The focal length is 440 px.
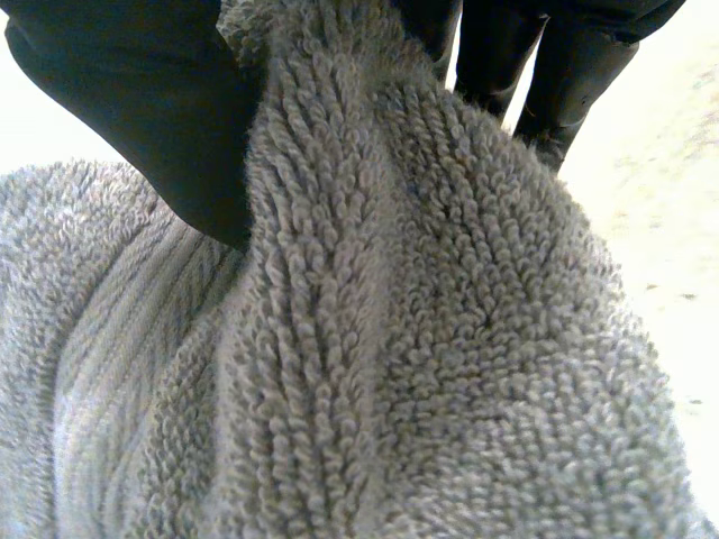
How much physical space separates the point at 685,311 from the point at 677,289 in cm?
2.7

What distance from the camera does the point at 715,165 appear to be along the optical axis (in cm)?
49.4

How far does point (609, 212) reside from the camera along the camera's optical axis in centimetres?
56.1

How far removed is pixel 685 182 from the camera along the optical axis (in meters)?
0.511

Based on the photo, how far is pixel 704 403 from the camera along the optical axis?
19.25 inches

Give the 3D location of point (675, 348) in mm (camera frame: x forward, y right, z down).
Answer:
(508, 371, 96)

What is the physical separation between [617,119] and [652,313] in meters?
0.248

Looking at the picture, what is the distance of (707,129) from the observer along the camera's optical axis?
1.641 feet

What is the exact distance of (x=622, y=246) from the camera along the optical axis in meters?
0.550

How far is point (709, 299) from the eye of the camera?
491mm

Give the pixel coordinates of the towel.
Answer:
(393, 336)

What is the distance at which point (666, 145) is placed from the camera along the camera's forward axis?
1.720 feet

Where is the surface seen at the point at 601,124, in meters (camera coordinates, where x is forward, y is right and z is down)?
(0.572, 0.321, -0.185)
